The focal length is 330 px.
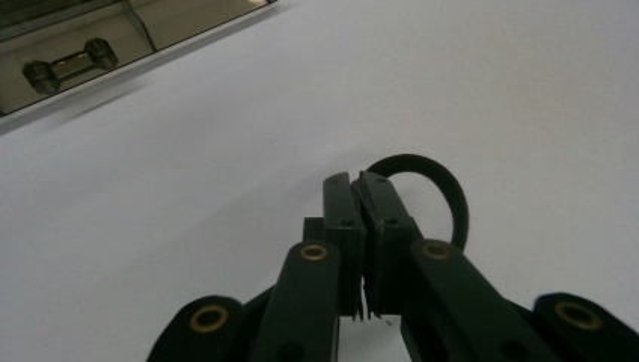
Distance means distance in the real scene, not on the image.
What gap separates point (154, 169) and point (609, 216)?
216mm

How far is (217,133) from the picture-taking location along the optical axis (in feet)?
0.51

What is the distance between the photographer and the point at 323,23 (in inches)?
7.77

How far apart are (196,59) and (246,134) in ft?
0.18

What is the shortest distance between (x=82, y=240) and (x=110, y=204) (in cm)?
1.7

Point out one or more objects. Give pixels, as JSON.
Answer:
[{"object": "ring", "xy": [449, 198]}]

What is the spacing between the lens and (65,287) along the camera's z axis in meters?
0.12

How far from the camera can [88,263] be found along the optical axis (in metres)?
0.12

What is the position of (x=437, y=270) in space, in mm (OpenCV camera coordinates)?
(24, 18, 66)

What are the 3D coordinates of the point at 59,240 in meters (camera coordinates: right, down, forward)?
(-0.101, 0.024, 0.127)

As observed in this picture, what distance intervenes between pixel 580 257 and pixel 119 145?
215 mm

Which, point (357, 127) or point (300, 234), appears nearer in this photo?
point (300, 234)

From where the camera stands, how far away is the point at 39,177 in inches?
5.40

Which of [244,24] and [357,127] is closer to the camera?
[357,127]

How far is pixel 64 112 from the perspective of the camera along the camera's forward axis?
152 mm

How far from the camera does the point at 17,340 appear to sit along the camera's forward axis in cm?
11.1

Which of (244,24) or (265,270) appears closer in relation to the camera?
(265,270)

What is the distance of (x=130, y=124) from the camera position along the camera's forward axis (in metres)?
0.15
